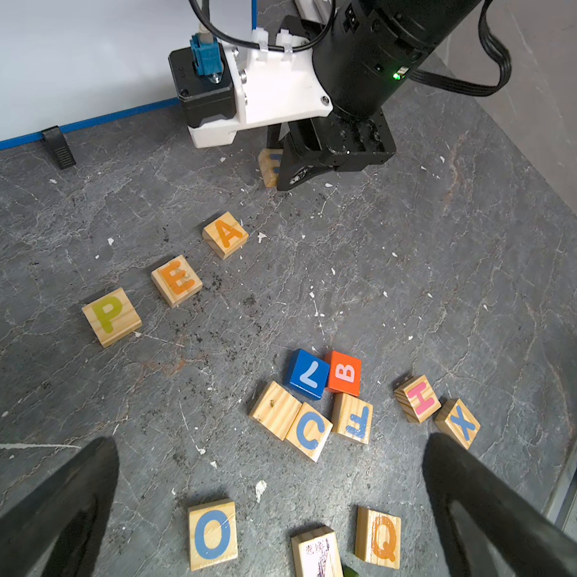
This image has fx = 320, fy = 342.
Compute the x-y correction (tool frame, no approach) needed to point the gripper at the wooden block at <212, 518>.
Left by 3.8 cm, down by 13.7 cm
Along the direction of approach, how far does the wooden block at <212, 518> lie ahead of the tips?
About 5.7 cm
